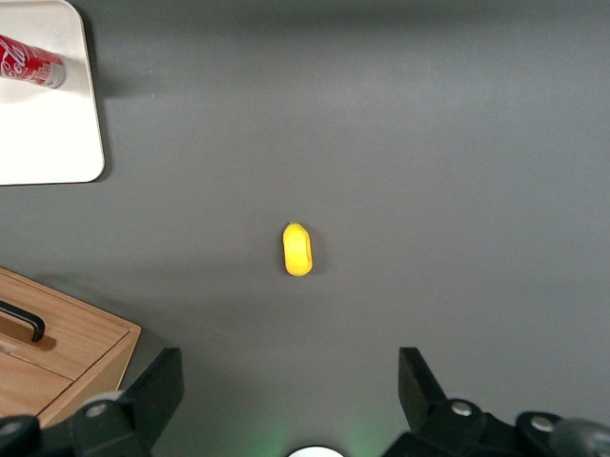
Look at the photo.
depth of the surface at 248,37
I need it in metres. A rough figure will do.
Approximately 0.55 metres
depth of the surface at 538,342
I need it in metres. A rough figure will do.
Approximately 0.66 metres
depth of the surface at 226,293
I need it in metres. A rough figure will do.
Approximately 0.64 metres
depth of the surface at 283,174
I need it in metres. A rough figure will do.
Approximately 0.59 metres
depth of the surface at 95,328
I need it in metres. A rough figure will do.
Approximately 0.59 metres
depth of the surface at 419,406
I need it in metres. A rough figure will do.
Approximately 0.11 metres
